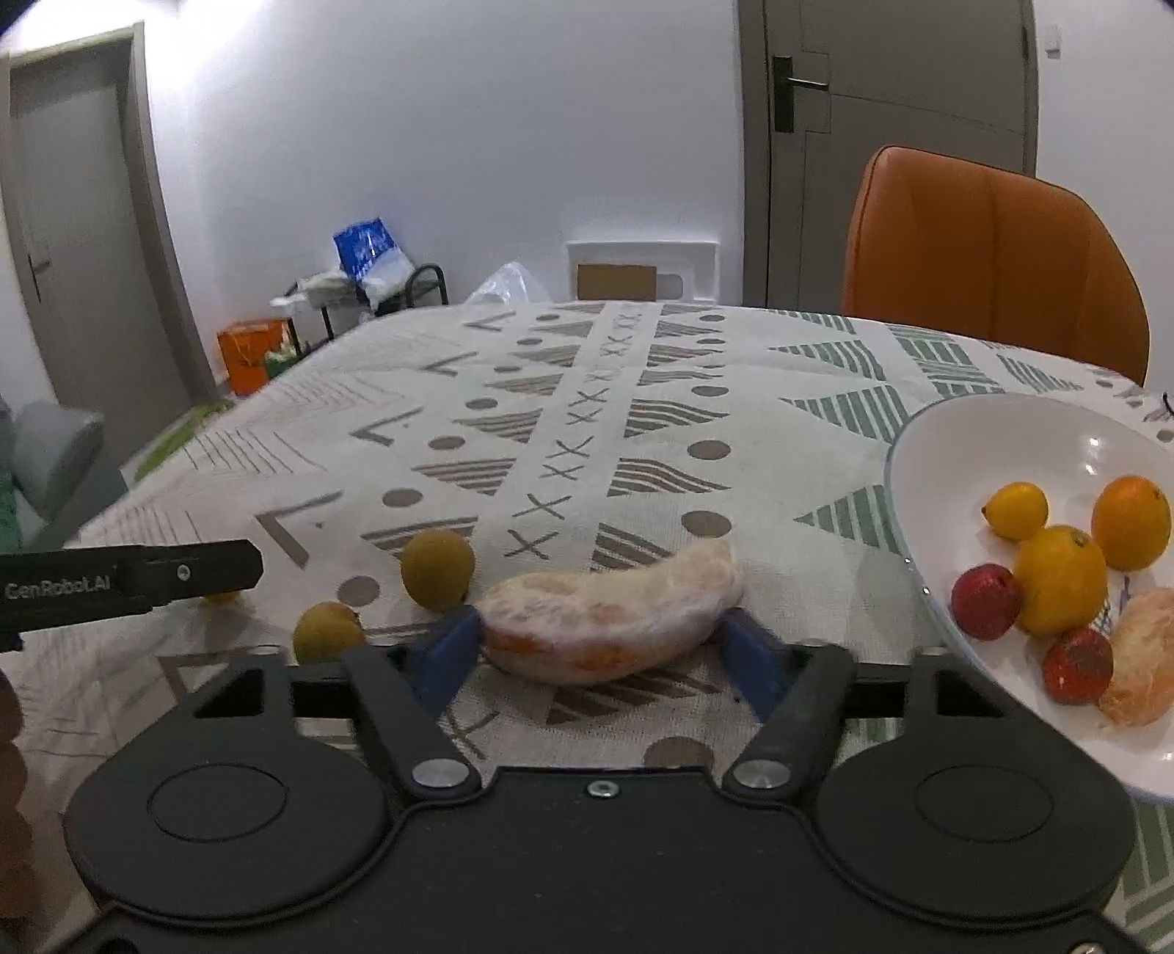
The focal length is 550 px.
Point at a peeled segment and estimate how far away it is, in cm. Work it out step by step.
Position in the image: (548, 627)
Opposite edges: (605, 571), (624, 676)
Size in the image = √((624 - 605)² + (676 - 571)²) = 107 px
True size ≈ 3.0 cm
Distance from the camera = focal length × true size / size in the image = 550 × 3.0 / 107 = 15.4 cm
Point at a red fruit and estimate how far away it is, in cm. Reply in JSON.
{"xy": [984, 597], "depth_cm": 13.7}
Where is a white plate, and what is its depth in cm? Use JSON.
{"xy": [972, 445], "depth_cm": 19.4}
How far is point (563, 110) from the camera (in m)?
1.343
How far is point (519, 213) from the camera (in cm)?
157.0
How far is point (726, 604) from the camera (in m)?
0.147
